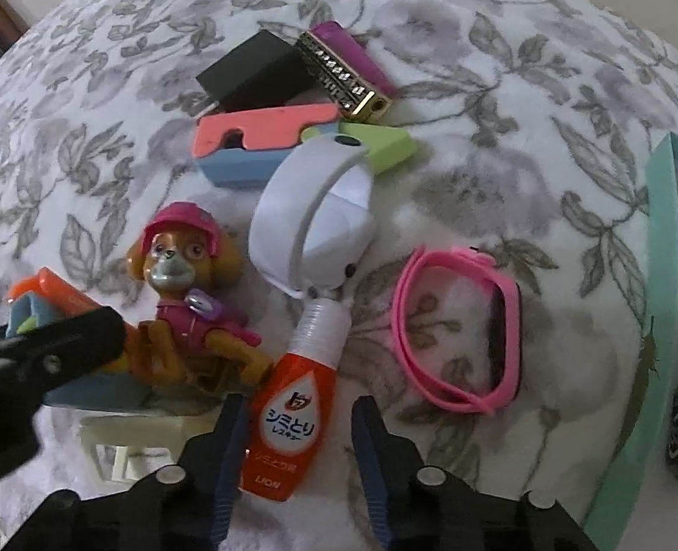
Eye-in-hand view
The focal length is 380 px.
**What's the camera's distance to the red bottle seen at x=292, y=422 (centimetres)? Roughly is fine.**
I'd estimate 12 centimetres.

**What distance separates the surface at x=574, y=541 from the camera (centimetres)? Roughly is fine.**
Its depth is about 5 centimetres.

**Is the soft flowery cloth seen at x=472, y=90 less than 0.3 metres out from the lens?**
yes

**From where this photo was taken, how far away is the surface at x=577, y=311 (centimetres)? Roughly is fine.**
Looks like 14 centimetres.

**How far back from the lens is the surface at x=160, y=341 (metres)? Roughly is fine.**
Roughly 0.13 metres from the viewpoint.

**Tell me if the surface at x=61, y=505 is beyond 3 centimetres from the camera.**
yes

